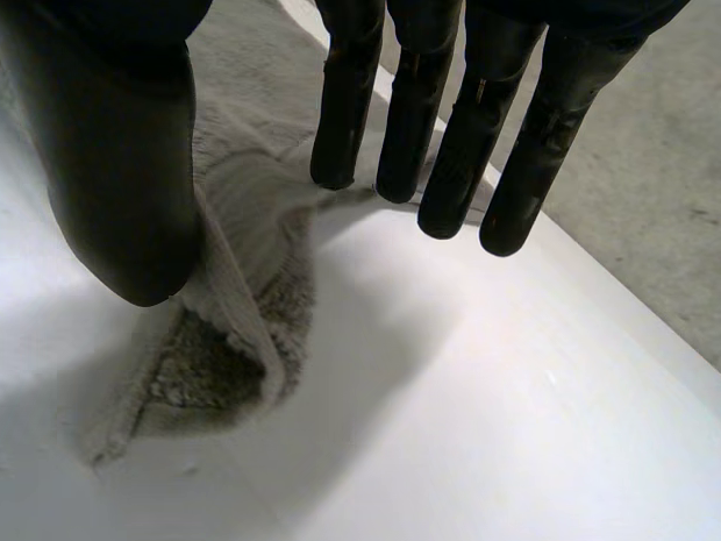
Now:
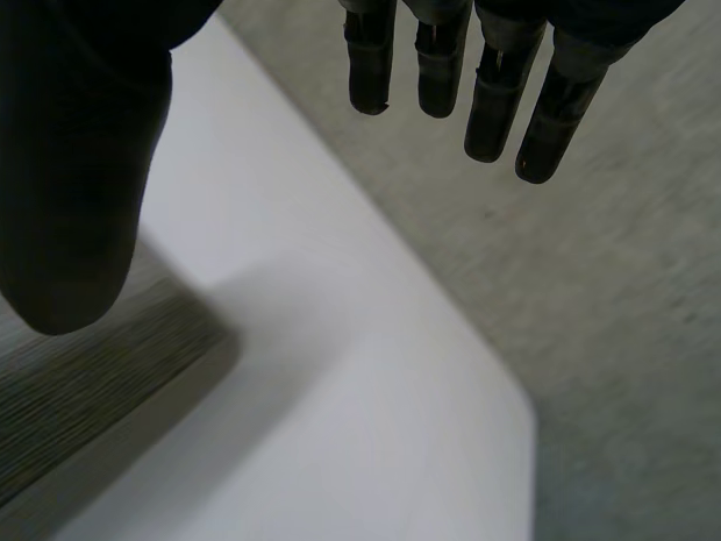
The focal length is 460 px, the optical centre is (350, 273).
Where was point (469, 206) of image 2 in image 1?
[671, 207]
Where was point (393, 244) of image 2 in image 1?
[585, 258]
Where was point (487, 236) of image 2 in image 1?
[699, 238]
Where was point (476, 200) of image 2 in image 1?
[680, 199]
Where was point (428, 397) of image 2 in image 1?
[700, 418]
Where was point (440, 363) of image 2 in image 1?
[687, 381]
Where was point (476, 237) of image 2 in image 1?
[683, 241]
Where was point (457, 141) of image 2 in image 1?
[650, 138]
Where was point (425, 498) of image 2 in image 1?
out of view
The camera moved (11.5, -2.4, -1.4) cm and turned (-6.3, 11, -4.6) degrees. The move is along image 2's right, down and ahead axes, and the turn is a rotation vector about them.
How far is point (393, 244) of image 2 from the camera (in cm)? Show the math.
In image 1: (585, 258)
Lens distortion: small
Corrected for the turn = (585, 258) rotated by (6.3, -11, 4.6) degrees = (486, 224)
Disparity in x = 486 - 393 = 93 px
Pixels from centre = 486 - 350 = 136 px
Depth = (focal length * move right - pixels from centre * move ahead) / disparity = (460 * 11.5 - 136 * (-1.4)) / 93 = (5290 - (-190.4)) / 93 = 5480.4 / 93 = 58.9 cm
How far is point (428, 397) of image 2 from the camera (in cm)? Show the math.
In image 1: (700, 418)
Lens distortion: small
Corrected for the turn = (700, 418) rotated by (6.3, -11, 4.6) degrees = (561, 372)
Disparity in x = 561 - 428 = 133 px
Pixels from centre = 561 - 350 = 211 px
Depth = (focal length * move right - pixels from centre * move ahead) / disparity = (460 * 11.5 - 211 * (-1.4)) / 133 = (5290 - (-295.4)) / 133 = 5585.4 / 133 = 42.0 cm
